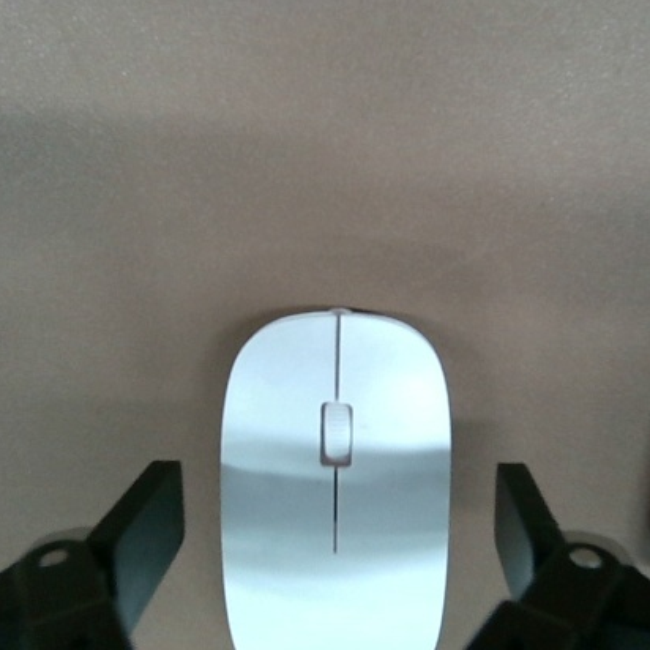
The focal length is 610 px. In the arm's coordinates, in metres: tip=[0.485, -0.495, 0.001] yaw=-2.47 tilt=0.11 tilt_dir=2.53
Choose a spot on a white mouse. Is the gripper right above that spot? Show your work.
White mouse: at (335, 477)
Spot straight below the gripper: (339, 509)
Error right in the image ≈ 0.000 m
Error up in the image ≈ 0.018 m
Image right, in the arm's axes = (cos(yaw), sin(yaw)) = (cos(-2.47), sin(-2.47)) = (-0.783, -0.622)
Image up, in the arm's axes = (-sin(yaw), cos(yaw)) = (0.622, -0.783)
Move = error right × image right + error up × image up = 0.000 × (-0.783, -0.622) + 0.018 × (0.622, -0.783) = (0.011, -0.014) m
New position = tip + move = (0.485, -0.495) + (0.011, -0.014) = (0.496, -0.509) m
Length of the move = √(0.011² + (-0.014)²) = 0.018 m
Lined up (within 0.02 m)? 0.018 < 0.02, so yes
